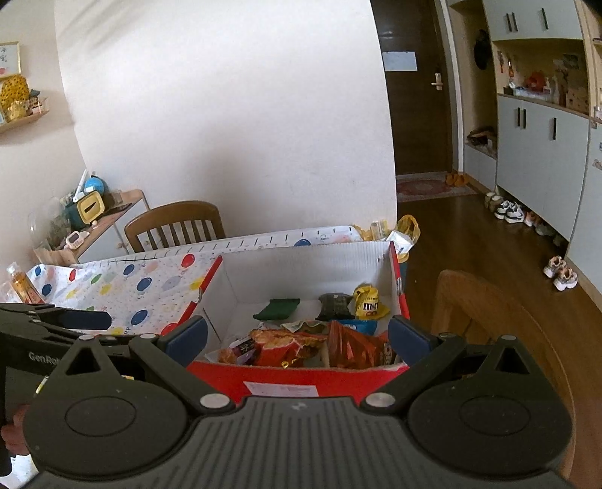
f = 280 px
What's the z-distance of point (352, 140) from the camera? Roughly is fine.

117 centimeters

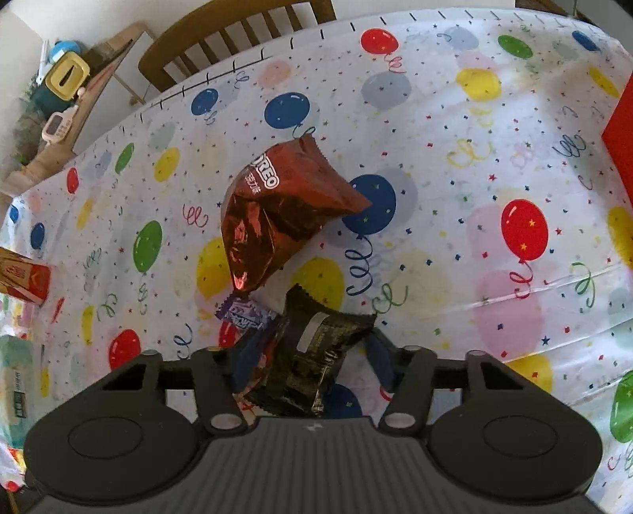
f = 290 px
What's the z-distance of point (524, 91) from the camera? Roughly is fine.

18 centimeters

